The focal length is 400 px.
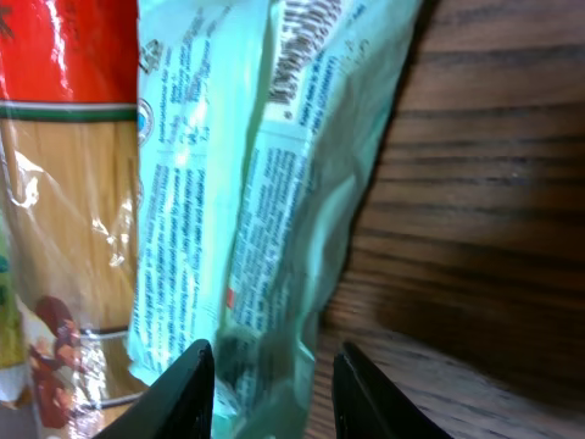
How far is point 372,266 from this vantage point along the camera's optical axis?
0.355ft

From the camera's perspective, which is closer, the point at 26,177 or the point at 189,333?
the point at 189,333

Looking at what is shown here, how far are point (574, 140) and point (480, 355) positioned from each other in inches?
2.05

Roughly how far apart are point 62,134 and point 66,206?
0.077 feet

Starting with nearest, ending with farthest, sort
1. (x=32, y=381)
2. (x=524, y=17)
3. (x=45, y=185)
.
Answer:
1. (x=524, y=17)
2. (x=45, y=185)
3. (x=32, y=381)

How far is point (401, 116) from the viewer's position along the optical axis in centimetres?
9.7

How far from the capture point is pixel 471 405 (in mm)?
101

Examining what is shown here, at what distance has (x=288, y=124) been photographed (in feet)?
0.270

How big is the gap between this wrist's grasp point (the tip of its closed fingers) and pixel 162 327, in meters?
0.032

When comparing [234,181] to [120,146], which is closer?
[234,181]

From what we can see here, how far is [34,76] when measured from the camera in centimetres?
11.7

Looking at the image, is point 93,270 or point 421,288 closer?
point 421,288

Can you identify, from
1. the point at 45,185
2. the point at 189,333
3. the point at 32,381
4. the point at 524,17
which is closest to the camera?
the point at 524,17

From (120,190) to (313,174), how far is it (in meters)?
0.078

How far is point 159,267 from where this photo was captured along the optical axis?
0.102 meters

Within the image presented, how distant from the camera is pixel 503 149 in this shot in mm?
87

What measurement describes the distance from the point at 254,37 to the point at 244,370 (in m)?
0.077

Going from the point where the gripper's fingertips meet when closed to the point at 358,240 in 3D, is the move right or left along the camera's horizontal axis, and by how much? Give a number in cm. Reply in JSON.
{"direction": "right", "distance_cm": 2.3}

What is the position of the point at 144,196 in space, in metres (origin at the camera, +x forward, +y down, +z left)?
(0.104, -0.006, 0.040)

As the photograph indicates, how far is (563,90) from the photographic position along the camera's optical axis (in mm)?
80

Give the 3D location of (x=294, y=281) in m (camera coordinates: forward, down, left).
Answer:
(0.094, 0.015, 0.000)

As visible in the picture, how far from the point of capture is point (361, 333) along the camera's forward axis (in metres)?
0.114

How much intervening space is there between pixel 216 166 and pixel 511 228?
6.7 centimetres

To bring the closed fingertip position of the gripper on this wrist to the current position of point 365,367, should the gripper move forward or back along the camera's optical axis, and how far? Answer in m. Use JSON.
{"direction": "back", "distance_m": 0.017}

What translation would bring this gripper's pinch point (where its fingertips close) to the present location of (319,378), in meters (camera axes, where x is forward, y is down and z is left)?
(0.030, 0.016, -0.014)

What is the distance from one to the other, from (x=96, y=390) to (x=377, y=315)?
0.353ft

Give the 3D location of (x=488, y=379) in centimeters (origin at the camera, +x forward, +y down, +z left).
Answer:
(9.7, 3.9, -4.7)
